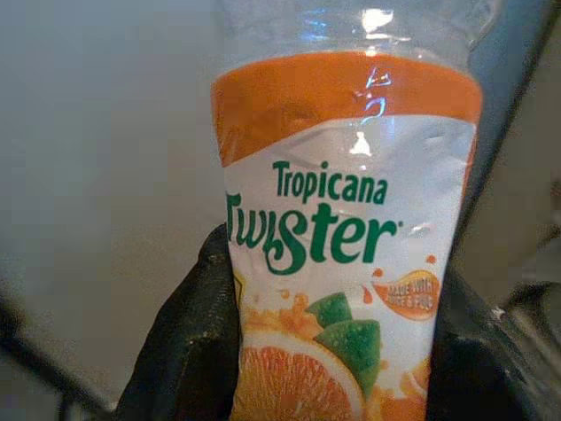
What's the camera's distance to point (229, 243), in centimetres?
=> 7.1 cm
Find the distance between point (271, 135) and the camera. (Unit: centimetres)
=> 6.2 cm
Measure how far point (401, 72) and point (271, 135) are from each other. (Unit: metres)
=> 0.023 m
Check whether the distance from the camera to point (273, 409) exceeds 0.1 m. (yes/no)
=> No
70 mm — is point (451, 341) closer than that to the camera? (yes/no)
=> Yes
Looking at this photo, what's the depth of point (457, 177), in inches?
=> 2.5 in
